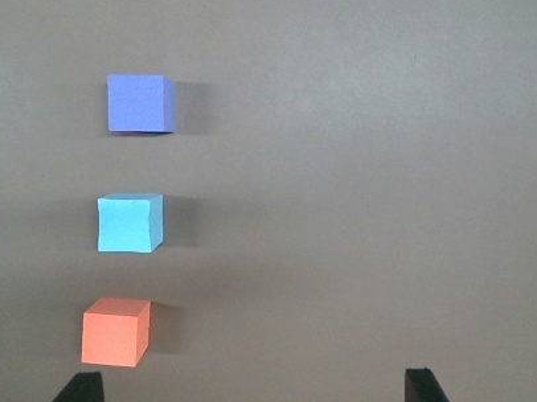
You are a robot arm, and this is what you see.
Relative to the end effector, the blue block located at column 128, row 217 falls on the left.
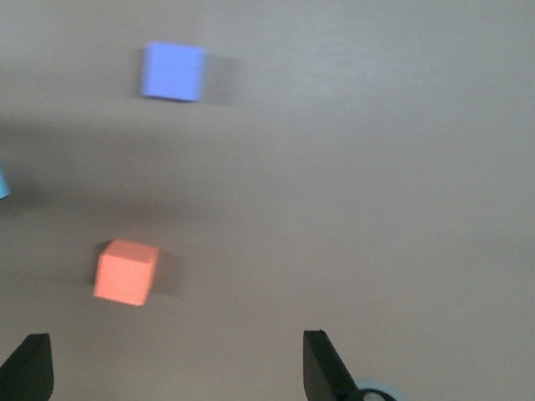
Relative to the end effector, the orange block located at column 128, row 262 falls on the left.
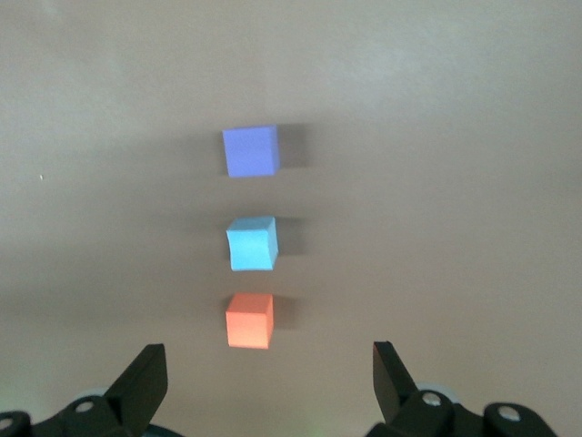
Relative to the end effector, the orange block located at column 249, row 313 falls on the left.
